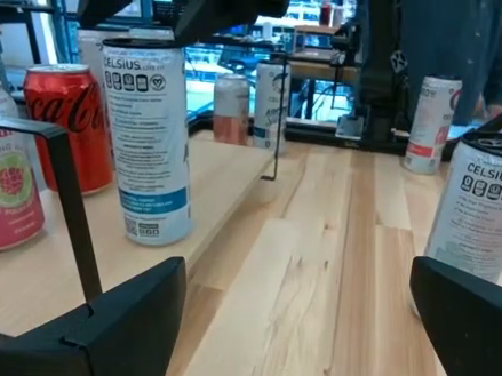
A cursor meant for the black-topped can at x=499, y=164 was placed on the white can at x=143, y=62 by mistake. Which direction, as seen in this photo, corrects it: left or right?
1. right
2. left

1

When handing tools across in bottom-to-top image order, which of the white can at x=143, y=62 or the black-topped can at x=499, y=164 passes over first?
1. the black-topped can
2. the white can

1

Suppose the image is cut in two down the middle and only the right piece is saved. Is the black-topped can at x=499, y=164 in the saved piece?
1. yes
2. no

1

